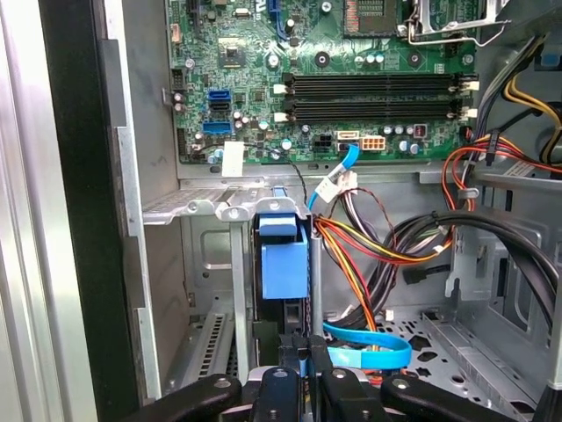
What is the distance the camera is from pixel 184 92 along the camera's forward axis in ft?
0.900

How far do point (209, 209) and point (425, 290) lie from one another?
0.258 meters

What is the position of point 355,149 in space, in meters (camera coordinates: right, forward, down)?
(0.052, 0.246, -0.047)

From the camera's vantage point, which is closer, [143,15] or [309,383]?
[309,383]

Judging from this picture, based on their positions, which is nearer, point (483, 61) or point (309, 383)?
point (309, 383)

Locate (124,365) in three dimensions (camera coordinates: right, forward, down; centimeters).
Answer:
(-6.7, 14.8, 6.4)

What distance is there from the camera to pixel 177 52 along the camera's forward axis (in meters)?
0.269

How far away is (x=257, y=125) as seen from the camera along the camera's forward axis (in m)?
0.281

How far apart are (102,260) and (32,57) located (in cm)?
24.7

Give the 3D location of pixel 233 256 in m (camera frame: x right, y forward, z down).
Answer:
(-0.022, 0.161, 0.019)

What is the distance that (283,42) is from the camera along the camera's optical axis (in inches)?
10.70

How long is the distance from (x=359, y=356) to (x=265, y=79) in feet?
0.705

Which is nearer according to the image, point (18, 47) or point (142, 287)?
point (142, 287)

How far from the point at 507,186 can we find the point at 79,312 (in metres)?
0.380

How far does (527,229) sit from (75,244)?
0.262m

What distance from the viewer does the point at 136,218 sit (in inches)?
5.63

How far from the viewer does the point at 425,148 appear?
0.956 feet

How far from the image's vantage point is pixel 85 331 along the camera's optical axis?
144 mm

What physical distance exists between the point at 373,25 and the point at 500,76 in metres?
0.109

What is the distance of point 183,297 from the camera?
0.968 feet

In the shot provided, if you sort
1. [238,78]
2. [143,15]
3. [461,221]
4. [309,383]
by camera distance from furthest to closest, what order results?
[238,78] > [461,221] > [143,15] > [309,383]

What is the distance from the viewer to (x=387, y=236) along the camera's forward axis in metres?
0.276

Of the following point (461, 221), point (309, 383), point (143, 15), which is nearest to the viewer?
point (309, 383)
